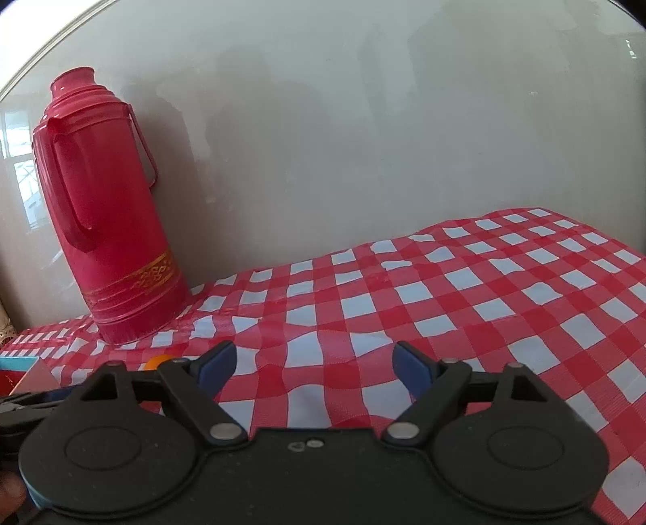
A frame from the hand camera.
Determine the distance from the spot at pixel (311,150) to the spot at pixel (327,93). Answer in cm. It's about 7.9 cm.
Which object, the spot at pixel (353,423) or the spot at pixel (148,40), has more distance to the camera? I'd go with the spot at pixel (148,40).
What distance is the spot at pixel (191,266) from the camera at? Answer in cm. It's 40.8 cm away.
distance from camera to the spot at pixel (311,150)? Answer in cm. 35.7 cm, roughly.
What is the distance between the camera and the spot at pixel (464,93)? Answer in cm. That's 32.3 cm.
The spot at pixel (464,93) from the spot at pixel (191,266), distance? Answer in cm. About 46.0 cm apart.
Distance of the spot at pixel (344,33) from camera < 20 cm? No
For this image, determine the depth of the spot at pixel (327,93). Answer in cm. The depth is 32.8 cm.
